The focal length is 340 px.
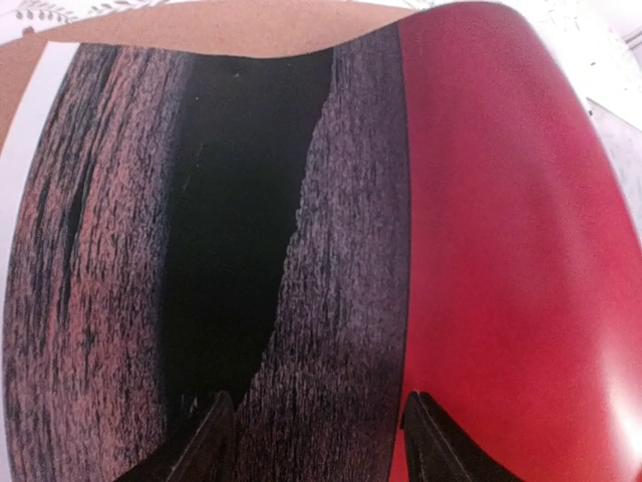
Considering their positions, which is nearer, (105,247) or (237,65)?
(105,247)

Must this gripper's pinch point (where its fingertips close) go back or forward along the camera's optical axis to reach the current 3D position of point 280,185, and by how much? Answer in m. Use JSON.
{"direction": "forward", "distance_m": 0.021}

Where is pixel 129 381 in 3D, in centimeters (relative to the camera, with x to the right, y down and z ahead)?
(-5.8, 4.5, 8.8)

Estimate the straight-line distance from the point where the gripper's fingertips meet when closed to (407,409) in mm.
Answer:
26

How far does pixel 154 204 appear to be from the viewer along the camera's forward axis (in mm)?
101

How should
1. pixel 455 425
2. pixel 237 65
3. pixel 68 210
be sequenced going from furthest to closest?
pixel 237 65
pixel 68 210
pixel 455 425

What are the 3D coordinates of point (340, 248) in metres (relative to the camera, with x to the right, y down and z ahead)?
(0.008, 0.004, 0.117)

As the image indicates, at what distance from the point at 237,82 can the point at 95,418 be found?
12.7 cm

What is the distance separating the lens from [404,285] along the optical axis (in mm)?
122

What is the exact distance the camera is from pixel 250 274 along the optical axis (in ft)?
0.35

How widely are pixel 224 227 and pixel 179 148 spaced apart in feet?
0.10

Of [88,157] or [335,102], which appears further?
[335,102]

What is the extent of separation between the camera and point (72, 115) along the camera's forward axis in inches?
3.77

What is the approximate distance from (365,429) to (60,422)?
10.5 cm

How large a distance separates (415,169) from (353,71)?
5.0 centimetres

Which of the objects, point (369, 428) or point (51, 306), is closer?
point (51, 306)

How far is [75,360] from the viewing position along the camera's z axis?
84 mm

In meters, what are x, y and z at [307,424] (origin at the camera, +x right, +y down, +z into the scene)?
(-0.004, 0.063, 0.102)

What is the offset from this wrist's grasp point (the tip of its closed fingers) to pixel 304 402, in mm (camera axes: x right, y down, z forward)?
(-5, 3, 10)

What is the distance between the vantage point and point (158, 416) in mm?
88

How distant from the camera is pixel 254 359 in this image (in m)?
0.10

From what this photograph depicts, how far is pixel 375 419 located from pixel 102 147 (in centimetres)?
13.4

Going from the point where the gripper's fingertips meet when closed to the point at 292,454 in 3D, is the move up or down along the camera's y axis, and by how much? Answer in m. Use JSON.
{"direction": "down", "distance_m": 0.021}

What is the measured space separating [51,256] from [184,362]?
55 mm

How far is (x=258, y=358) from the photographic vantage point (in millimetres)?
102

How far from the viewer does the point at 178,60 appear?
0.11 metres

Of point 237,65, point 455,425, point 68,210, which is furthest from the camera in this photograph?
point 237,65
